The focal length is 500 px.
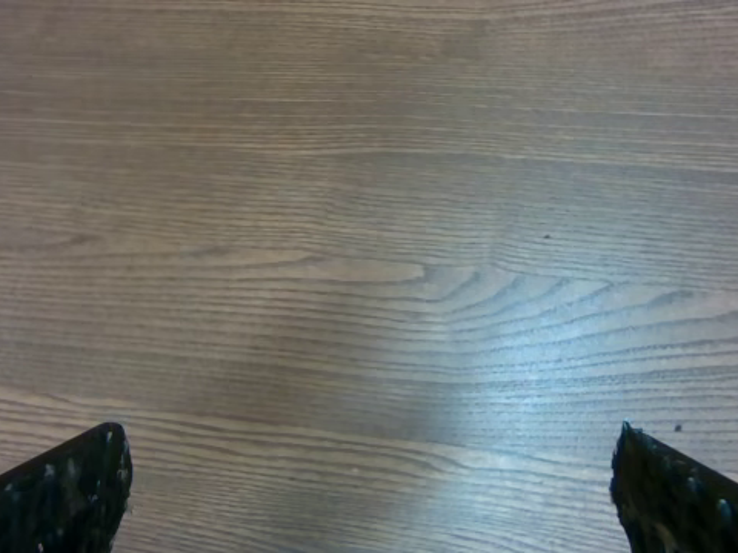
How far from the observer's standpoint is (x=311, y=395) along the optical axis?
0.349 meters

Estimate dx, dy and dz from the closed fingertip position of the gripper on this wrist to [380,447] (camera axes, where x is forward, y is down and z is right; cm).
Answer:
(24.2, 8.2, 0.7)

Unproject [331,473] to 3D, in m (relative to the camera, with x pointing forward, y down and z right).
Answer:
(0.337, 0.133, -0.025)

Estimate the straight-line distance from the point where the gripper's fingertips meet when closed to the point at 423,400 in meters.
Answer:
0.254

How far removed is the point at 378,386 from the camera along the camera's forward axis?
1.136ft

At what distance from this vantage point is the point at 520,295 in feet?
1.153

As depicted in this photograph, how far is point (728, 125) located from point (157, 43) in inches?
18.12

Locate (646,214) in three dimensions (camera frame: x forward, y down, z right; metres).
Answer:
(0.356, -0.045, 0.201)

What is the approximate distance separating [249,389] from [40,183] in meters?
0.244

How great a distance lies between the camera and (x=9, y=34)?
0.441 meters

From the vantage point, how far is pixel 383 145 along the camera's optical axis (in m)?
0.386

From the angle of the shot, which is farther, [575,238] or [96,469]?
[575,238]

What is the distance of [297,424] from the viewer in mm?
346

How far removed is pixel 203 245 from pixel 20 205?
15.9 centimetres

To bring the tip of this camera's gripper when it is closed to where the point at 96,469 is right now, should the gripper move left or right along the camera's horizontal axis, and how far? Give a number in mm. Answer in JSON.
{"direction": "left", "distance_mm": 47}

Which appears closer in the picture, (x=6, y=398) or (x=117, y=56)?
(x=6, y=398)

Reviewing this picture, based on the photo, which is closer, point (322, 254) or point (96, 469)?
point (96, 469)

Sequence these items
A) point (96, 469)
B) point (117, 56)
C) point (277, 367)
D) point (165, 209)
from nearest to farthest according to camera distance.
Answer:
point (96, 469)
point (277, 367)
point (165, 209)
point (117, 56)

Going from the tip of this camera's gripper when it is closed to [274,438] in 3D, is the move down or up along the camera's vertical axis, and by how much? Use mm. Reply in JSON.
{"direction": "down", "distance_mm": 78}

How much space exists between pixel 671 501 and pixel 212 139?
0.394 meters

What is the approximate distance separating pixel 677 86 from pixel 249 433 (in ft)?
1.342

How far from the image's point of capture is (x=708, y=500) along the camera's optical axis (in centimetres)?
6.9

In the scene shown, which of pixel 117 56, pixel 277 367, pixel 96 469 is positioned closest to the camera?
pixel 96 469

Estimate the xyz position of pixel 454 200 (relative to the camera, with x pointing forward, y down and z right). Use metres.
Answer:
(0.371, -0.057, 0.064)

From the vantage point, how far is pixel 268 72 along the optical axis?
0.409 meters

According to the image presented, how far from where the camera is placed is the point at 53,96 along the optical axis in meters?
0.423

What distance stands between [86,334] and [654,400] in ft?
1.328
